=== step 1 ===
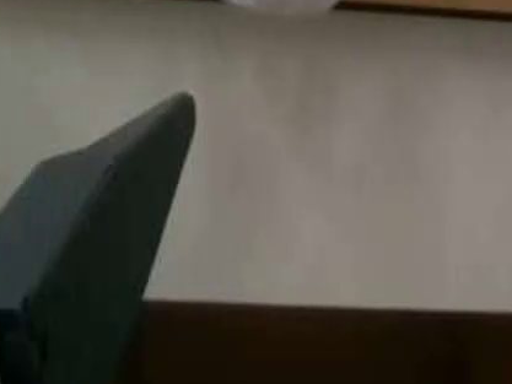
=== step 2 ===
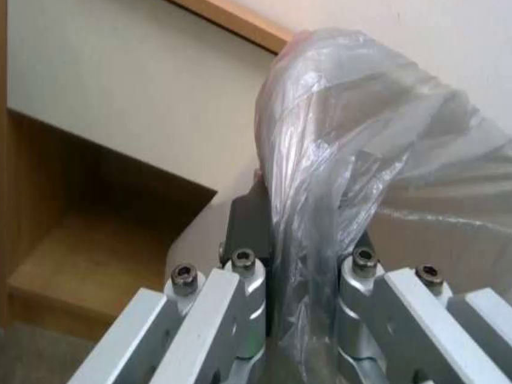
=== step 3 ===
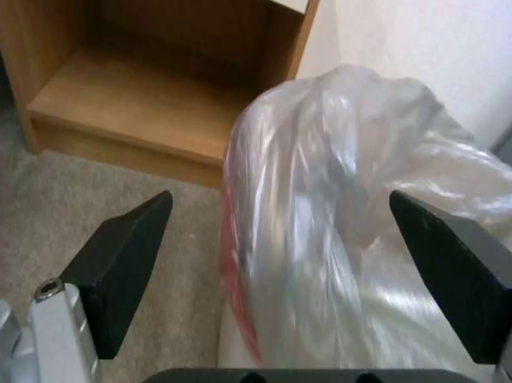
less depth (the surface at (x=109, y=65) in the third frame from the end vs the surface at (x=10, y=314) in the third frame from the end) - The surface at (x=10, y=314) in the third frame from the end.
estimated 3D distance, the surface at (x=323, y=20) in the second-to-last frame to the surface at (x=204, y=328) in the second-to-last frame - 65.3 centimeters.
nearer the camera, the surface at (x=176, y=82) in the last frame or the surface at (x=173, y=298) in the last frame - The surface at (x=173, y=298) in the last frame.
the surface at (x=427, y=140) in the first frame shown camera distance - 36.6 centimeters.
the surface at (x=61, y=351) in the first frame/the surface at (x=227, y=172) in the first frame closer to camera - The surface at (x=61, y=351) in the first frame.
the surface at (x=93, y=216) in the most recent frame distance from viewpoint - 41.8 centimeters.
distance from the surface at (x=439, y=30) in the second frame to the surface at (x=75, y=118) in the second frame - 71.5 centimeters.
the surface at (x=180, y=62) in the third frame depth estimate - 60.5 centimeters.
